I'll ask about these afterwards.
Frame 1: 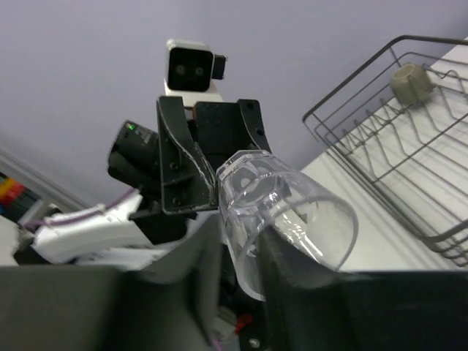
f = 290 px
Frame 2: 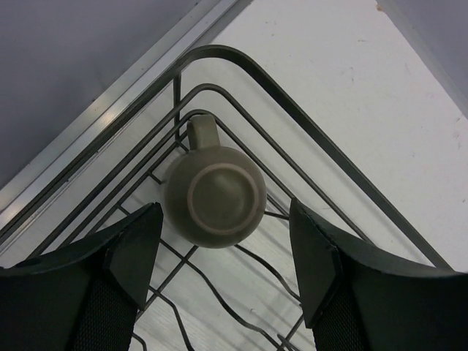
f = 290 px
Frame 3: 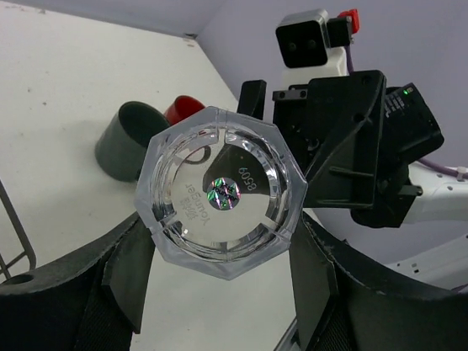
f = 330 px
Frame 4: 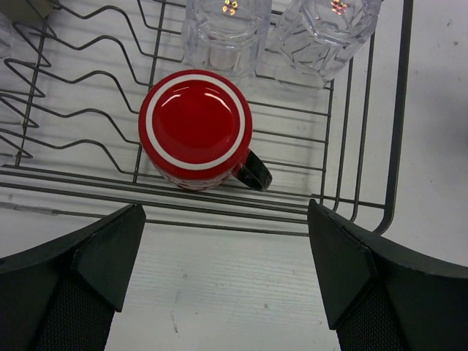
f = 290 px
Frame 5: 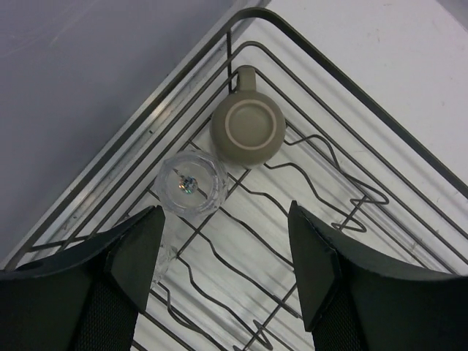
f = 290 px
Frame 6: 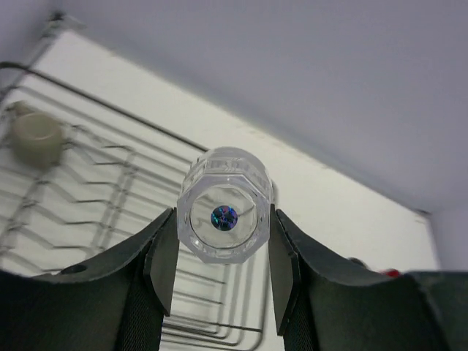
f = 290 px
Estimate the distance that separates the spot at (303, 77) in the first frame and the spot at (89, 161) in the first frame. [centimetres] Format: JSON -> {"estimate_cm": 52.1}
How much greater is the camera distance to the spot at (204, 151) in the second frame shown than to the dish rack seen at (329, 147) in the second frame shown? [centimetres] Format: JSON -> {"estimate_cm": 2.1}
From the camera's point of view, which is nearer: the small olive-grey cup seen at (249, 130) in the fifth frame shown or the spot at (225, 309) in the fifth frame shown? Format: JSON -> {"estimate": "small olive-grey cup seen at (249, 130) in the fifth frame shown"}
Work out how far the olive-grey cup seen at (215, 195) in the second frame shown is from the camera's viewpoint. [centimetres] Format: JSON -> {"estimate_cm": 15.4}
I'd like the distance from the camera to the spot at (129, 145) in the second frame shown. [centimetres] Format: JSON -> {"estimate_cm": 21.9}
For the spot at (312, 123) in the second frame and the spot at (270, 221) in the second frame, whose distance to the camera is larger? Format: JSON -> {"estimate": "spot at (270, 221) in the second frame"}
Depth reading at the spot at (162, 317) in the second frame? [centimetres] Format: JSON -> {"estimate_cm": 22.3}
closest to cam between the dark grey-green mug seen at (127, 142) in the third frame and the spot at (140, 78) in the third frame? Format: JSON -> {"estimate": "dark grey-green mug seen at (127, 142) in the third frame"}
